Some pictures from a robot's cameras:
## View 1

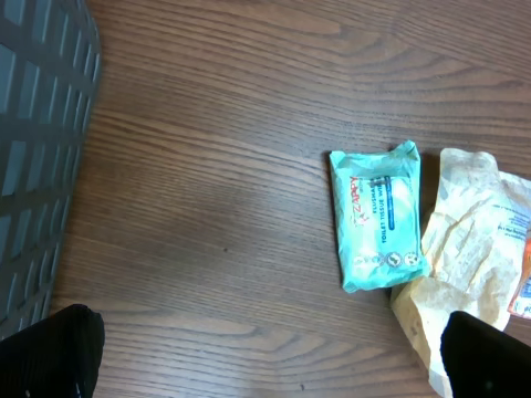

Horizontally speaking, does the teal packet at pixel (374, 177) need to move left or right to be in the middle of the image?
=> left
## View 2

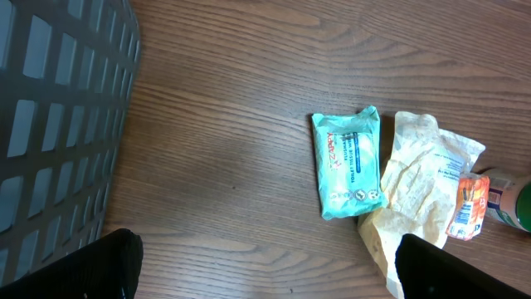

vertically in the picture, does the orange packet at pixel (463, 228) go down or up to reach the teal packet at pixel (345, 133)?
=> up
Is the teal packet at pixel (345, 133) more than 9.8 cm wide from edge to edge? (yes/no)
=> no
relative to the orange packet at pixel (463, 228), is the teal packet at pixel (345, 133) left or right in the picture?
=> left
